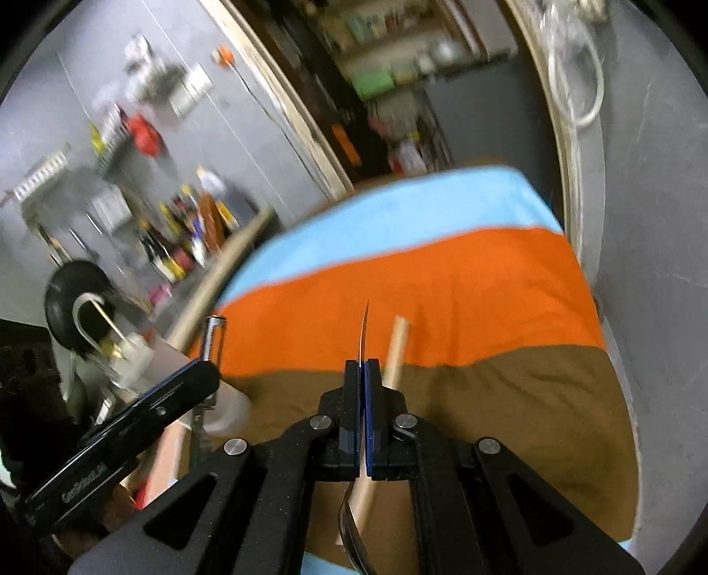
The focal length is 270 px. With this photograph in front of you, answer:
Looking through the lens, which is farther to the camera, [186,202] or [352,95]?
[352,95]

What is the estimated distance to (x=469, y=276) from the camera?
0.24m

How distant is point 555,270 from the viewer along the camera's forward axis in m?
0.20

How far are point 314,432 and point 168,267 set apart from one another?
0.99m

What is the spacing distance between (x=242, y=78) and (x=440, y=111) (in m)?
0.69

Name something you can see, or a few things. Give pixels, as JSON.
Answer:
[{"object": "spoon", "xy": [363, 330]}]

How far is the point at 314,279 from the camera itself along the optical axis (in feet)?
1.14

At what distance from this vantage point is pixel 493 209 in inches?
11.24

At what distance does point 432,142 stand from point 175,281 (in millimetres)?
1492

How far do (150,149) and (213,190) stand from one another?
12.66 inches

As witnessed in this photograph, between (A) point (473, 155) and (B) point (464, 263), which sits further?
(A) point (473, 155)

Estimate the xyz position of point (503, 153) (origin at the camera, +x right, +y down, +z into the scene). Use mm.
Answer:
(595, -588, 870)

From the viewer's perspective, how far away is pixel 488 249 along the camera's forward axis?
0.811 feet

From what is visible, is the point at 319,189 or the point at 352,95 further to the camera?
the point at 352,95

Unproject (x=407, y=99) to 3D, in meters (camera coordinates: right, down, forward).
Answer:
(0.357, -1.377, 1.493)

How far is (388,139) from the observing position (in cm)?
160.1

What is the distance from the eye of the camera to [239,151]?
0.69 metres

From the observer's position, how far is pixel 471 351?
0.624 ft
